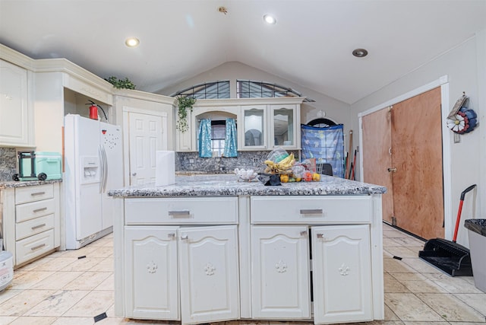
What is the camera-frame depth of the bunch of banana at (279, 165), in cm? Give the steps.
Edges: (264, 170), (295, 161)
True span parallel to the image plane ≈ 22.8 cm
Apparent span = √((295 − 264)² + (170 − 161)²) = 32 px
Focal length ≈ 230 px
Depth = focal length × true span ÷ apparent span = 230 × 22.8 ÷ 32 = 163.9 cm
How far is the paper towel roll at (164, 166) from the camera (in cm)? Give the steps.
Edges: (165, 150), (165, 186)
True span parallel to the image plane ≈ 24.0 cm
Apparent span = 186 − 150 = 36 px
Depth = focal length × true span ÷ apparent span = 230 × 24.0 ÷ 36 = 153.3 cm
